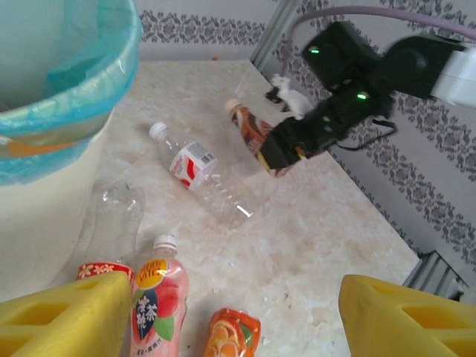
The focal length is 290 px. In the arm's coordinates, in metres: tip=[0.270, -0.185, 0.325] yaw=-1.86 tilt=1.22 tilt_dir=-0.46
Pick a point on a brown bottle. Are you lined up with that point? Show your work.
Brown bottle: at (251, 132)
Going straight down, the gripper lands: below the image
Error right in the image ≈ 0.118 m
Error up in the image ≈ 0.346 m
Image right, in the arm's axes = (cos(yaw), sin(yaw)) = (cos(-1.86), sin(-1.86)) = (-0.285, -0.958)
Image up, in the arm's axes = (-sin(yaw), cos(yaw)) = (0.958, -0.285)
Move = error right × image right + error up × image up = 0.118 × (-0.285, -0.958) + 0.346 × (0.958, -0.285) = (0.298, -0.212) m
Goal = tip + move = (0.270, -0.185) + (0.298, -0.212) = (0.568, -0.397) m
Distance to move = √(0.298² + (-0.212)²) = 0.366 m
Lined up (within 0.02 m)? 0.366 ≥ 0.02, so no
